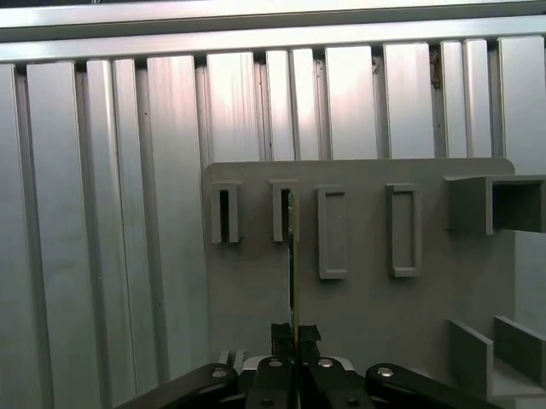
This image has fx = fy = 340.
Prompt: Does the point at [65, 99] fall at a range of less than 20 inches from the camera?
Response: Yep.

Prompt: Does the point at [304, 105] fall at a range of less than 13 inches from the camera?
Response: Yep.

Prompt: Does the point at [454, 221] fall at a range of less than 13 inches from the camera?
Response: Yep.

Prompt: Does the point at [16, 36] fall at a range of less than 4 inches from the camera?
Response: Nope.

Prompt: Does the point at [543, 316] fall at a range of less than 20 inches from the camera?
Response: Yep.

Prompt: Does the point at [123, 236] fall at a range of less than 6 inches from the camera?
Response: Nope.

